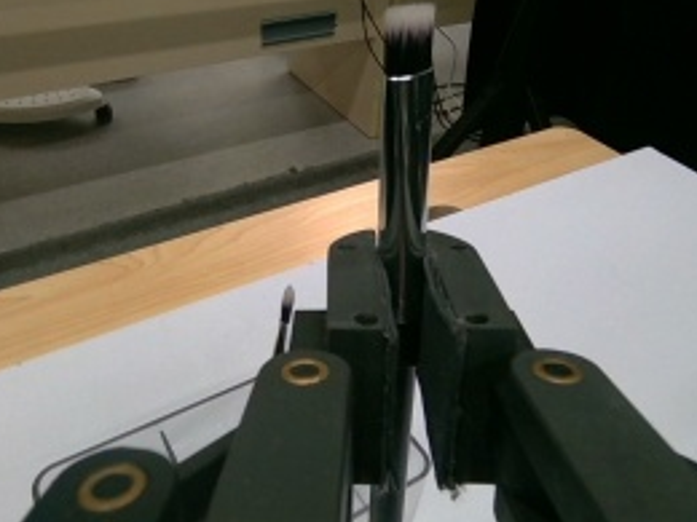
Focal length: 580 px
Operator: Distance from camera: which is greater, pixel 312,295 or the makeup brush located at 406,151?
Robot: Pixel 312,295
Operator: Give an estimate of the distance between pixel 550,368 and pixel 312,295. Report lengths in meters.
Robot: Approximately 0.333 m
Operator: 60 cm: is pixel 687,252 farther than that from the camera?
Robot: No
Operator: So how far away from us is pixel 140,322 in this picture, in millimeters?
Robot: Approximately 374 mm
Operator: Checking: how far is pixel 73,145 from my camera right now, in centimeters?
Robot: Approximately 165.8 cm
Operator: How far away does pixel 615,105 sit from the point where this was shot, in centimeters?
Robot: Approximately 134.5 cm
